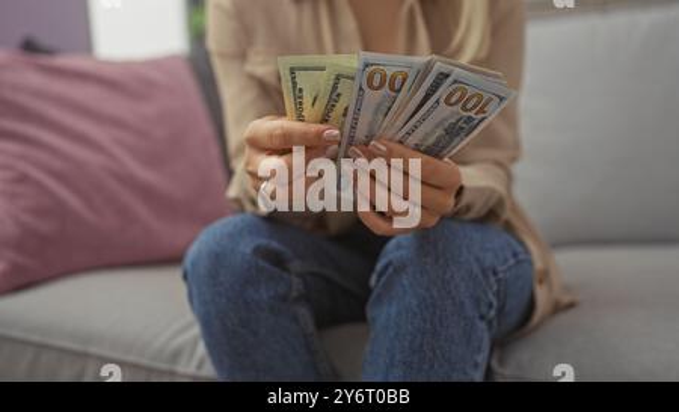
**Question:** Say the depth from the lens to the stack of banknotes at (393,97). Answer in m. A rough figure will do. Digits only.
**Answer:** 1.2

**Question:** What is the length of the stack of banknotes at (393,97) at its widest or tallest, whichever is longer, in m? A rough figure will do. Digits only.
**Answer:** 0.2

